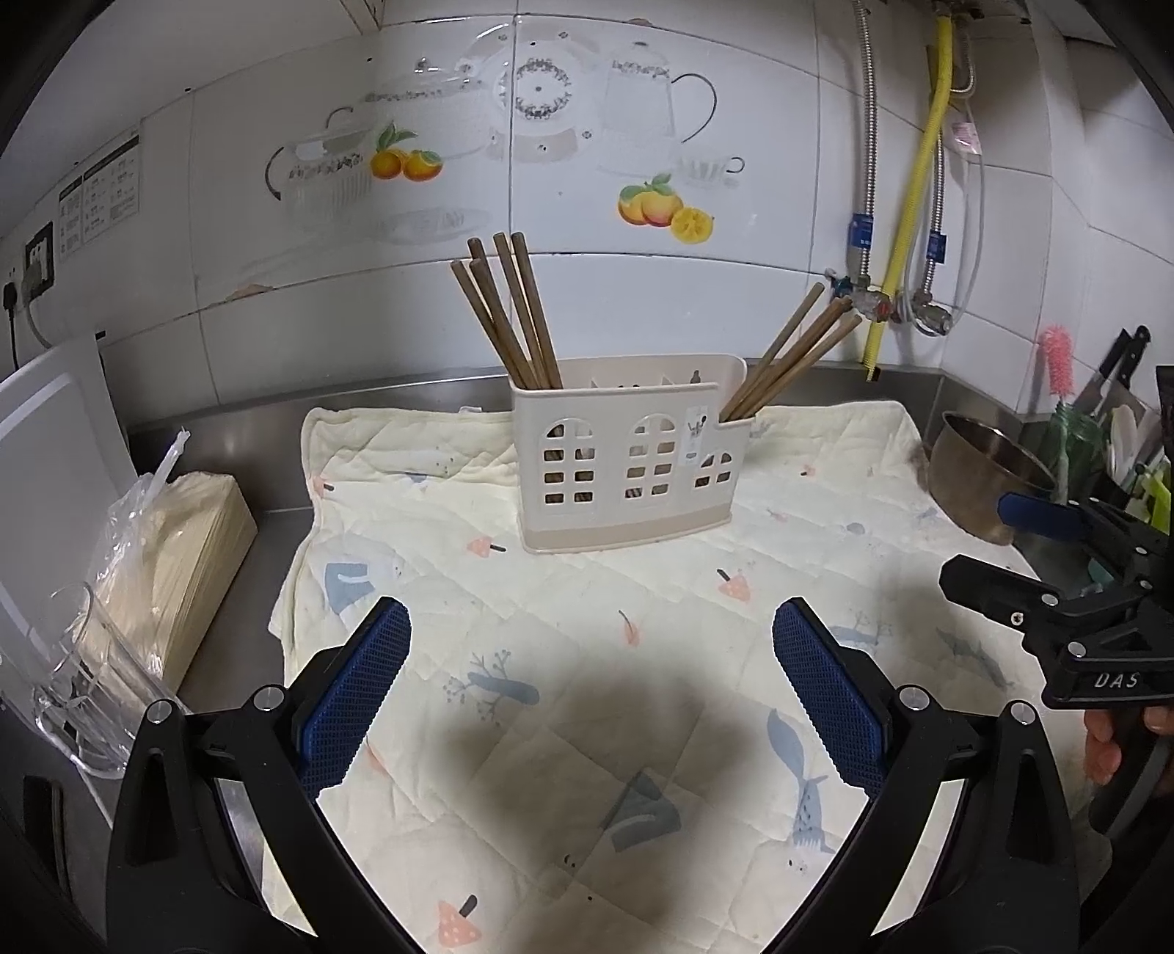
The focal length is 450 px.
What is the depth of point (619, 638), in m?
0.295
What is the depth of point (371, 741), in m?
0.209
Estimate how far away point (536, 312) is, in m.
0.259
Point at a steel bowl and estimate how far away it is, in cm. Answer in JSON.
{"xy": [976, 465], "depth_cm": 35.3}
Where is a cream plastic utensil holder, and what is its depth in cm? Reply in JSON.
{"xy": [625, 455], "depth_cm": 33.0}
